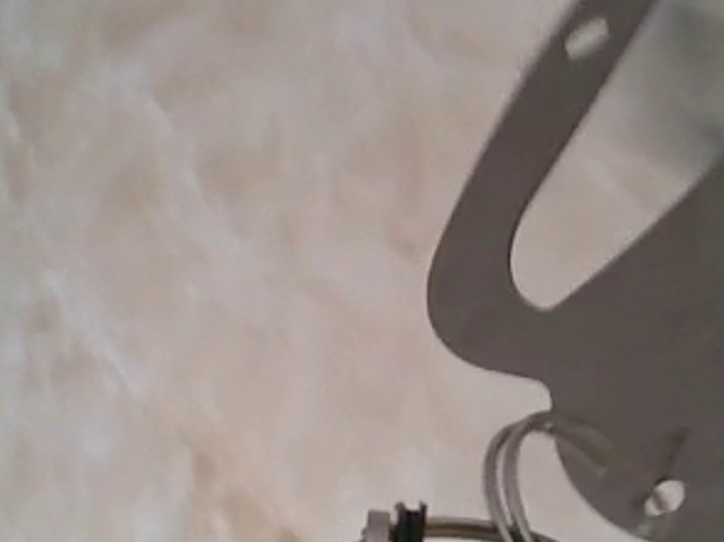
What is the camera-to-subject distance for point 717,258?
14.6cm

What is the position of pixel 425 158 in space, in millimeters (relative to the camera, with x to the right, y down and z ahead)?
(14, -24, 206)

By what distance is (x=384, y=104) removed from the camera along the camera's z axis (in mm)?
218

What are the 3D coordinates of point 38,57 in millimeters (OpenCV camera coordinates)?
(-114, -75, 342)

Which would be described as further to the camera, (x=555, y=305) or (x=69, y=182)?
(x=69, y=182)

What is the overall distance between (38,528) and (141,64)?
0.456 feet

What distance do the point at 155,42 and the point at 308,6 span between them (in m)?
0.066

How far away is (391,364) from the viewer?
19.9cm

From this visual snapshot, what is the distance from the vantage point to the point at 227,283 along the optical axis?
0.242 m

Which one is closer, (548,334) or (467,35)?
(548,334)

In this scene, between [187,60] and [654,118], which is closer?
[654,118]

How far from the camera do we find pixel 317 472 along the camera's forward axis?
8.14 inches

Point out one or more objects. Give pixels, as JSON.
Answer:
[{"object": "keyring", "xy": [526, 533]}]

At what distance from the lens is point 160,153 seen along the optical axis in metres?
0.275

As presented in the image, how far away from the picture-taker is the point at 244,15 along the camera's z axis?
263 mm

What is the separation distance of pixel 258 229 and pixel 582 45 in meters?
0.092

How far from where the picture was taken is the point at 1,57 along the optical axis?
36.3 centimetres

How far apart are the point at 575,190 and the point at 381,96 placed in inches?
2.32
